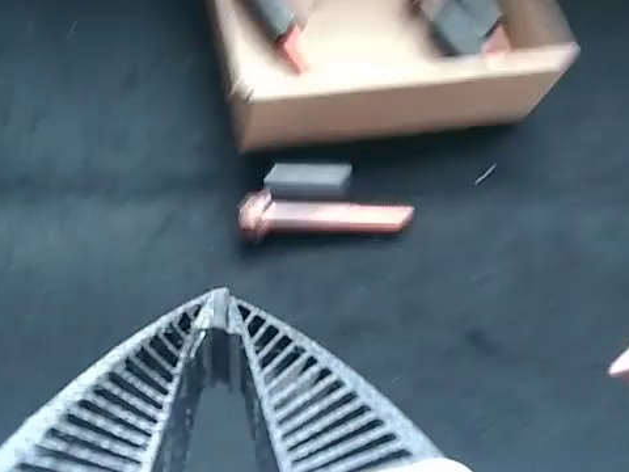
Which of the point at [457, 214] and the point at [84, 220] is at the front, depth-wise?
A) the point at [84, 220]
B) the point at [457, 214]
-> A
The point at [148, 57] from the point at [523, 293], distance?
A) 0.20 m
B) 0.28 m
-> A
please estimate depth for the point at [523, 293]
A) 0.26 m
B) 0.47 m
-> A
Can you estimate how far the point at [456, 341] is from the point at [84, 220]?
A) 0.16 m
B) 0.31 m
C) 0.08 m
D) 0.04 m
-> A
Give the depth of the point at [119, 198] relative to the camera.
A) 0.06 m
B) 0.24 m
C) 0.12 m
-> B
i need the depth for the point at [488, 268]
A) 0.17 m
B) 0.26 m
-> B
